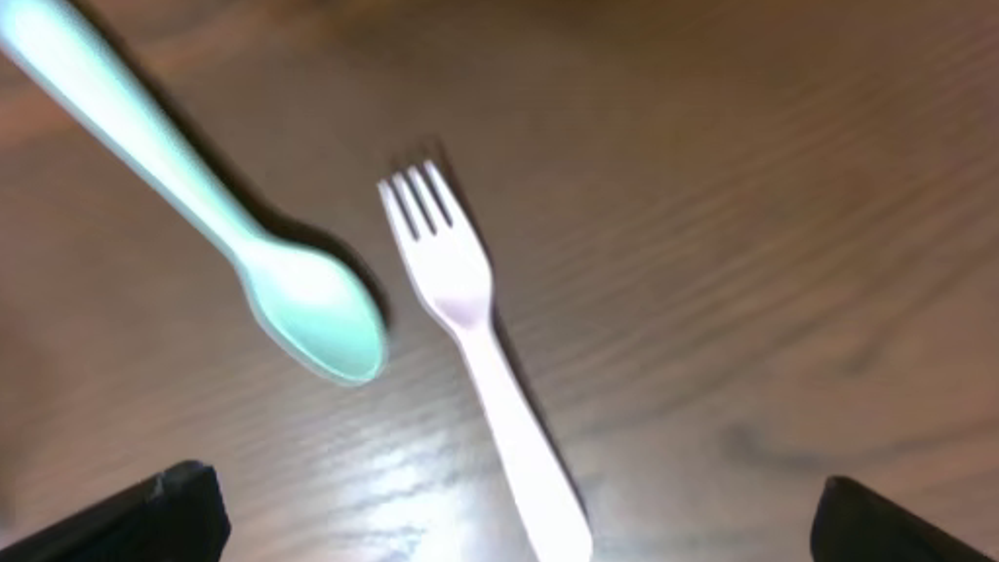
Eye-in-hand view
| fingers to the mint spoon at (x=313, y=305) forward along the gripper's pointing direction | 114 millimetres. |
| the mint spoon at (x=313, y=305) sideways distance from gripper | Left 65 millimetres. |
| L/R of the white fork at (x=439, y=242) w.r.t. gripper | Left. |
